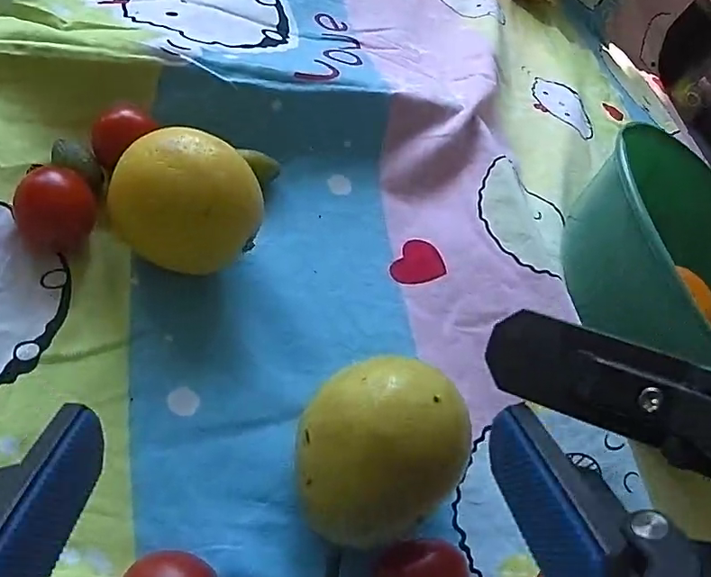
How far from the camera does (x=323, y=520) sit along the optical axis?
0.511 ft

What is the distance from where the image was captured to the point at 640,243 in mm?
234

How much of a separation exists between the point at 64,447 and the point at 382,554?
0.121 meters

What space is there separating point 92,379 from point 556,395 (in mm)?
146

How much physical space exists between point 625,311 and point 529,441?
178mm

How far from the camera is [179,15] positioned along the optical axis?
256 mm

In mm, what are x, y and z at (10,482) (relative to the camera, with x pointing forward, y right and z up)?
(76, -57, -34)

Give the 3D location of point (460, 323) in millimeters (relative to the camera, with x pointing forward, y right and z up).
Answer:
(250, 48, -16)

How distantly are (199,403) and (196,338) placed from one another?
2.6 centimetres

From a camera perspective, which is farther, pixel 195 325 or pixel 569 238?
pixel 569 238

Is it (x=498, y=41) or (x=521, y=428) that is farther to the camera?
(x=498, y=41)

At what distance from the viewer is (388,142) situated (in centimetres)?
28.7

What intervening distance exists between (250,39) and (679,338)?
0.869ft

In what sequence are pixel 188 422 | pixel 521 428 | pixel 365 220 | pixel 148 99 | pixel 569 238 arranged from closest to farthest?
1. pixel 521 428
2. pixel 188 422
3. pixel 148 99
4. pixel 365 220
5. pixel 569 238

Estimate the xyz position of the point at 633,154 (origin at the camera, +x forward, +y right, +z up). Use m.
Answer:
(0.329, 0.187, 0.087)

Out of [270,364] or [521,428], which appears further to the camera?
[270,364]

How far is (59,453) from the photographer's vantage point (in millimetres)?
88

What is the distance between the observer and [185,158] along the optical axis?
0.578ft

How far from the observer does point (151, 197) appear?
6.80 inches

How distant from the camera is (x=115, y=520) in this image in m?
0.152

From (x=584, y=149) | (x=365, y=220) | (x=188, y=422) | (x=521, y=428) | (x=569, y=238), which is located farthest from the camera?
(x=584, y=149)

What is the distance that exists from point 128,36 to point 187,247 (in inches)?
4.81

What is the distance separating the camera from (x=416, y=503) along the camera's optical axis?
0.156 meters
